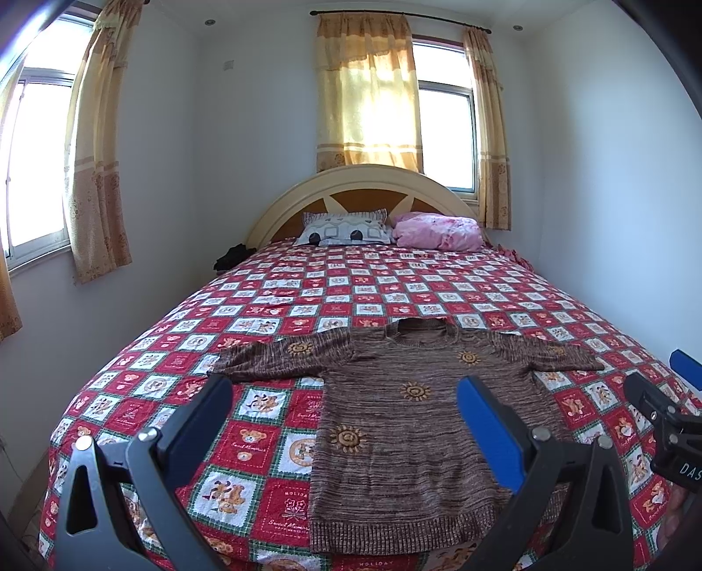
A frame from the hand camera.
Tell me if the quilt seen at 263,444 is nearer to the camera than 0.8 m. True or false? True.
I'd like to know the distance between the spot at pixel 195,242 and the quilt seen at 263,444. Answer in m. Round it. 2.1
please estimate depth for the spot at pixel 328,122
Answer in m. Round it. 1.7
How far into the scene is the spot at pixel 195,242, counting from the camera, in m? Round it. 2.0
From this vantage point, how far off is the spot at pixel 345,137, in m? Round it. 1.8
